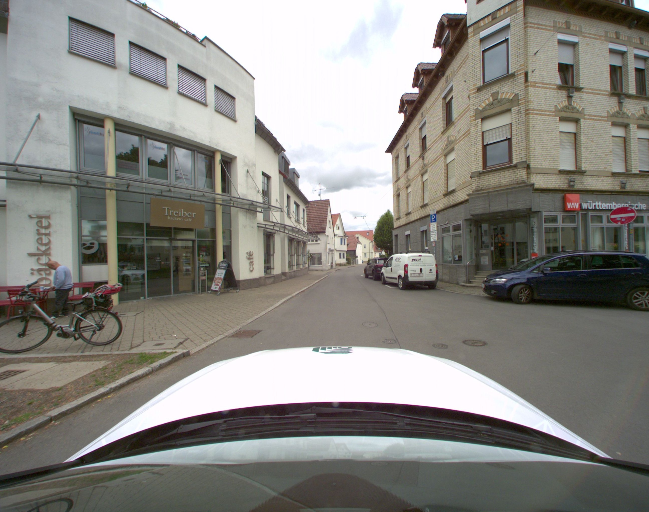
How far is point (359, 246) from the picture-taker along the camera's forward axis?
221ft

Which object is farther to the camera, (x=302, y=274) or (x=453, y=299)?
(x=302, y=274)

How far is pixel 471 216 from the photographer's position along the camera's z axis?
10.9 metres

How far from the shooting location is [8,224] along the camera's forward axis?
7.05 meters

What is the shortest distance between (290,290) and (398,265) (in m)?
5.31

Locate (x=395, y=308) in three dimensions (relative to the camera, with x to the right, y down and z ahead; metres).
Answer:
(1.87, 1.50, 6.81)

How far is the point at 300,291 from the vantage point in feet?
36.0

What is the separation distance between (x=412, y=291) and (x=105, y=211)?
11893 mm

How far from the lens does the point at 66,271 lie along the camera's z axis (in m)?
6.59

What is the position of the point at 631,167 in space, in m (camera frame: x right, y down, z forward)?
(13.24, -3.76, 10.62)

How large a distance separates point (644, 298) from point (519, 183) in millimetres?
4772

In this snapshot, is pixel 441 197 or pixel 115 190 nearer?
pixel 115 190

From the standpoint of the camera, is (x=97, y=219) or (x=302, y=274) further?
(x=302, y=274)

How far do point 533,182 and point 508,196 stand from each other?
0.84 m

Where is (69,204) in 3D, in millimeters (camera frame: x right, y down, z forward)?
(-7981, -1521, 7483)

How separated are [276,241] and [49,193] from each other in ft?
31.3

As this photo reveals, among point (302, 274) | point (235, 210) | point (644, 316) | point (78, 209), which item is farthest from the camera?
point (302, 274)

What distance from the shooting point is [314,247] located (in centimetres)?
3135

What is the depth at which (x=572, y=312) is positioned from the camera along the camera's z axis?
20.3 feet

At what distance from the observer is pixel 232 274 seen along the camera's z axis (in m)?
10.5

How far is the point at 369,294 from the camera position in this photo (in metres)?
9.46

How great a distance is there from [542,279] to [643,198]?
868 centimetres

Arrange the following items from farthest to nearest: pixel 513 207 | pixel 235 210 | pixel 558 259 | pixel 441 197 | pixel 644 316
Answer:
pixel 441 197 > pixel 235 210 > pixel 513 207 > pixel 558 259 > pixel 644 316
